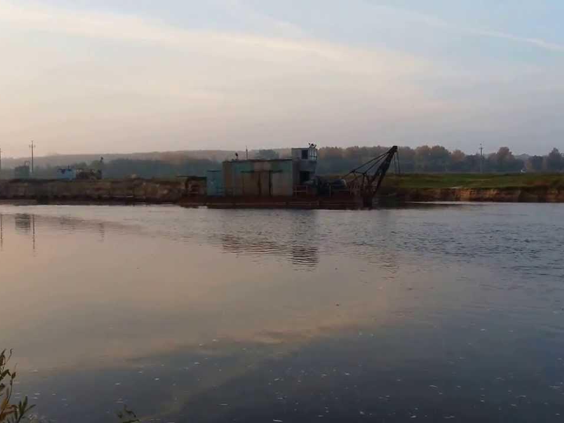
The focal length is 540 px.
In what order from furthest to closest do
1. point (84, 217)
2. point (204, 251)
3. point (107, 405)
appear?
point (84, 217) → point (204, 251) → point (107, 405)

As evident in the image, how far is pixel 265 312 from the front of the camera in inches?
500

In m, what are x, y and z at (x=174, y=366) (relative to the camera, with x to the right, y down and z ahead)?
(-1.79, 2.58, 8.91)

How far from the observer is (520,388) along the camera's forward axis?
844cm

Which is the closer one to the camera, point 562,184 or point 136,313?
point 136,313

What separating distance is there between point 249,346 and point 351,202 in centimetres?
5508

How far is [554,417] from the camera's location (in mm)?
7555

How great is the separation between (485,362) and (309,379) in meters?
3.21

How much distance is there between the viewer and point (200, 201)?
71.0 metres

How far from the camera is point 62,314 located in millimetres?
11995

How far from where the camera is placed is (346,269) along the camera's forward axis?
1966 cm

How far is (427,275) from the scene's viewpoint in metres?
18.4

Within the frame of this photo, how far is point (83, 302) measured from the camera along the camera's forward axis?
13.2 m

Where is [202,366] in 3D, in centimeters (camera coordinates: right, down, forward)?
(-132, 259, 898)

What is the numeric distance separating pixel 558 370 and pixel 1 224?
4011 centimetres

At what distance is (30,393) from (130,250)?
56.8 feet

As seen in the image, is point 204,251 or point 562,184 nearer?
point 204,251

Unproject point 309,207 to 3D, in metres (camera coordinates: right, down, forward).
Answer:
(3.10, -0.50, 62.43)

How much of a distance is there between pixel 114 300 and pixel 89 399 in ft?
20.1

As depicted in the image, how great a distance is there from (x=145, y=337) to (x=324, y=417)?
4523 millimetres

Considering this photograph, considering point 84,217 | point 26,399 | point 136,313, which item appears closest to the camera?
point 26,399

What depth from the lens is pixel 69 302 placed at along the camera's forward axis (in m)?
13.1

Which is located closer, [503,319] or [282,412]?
[282,412]
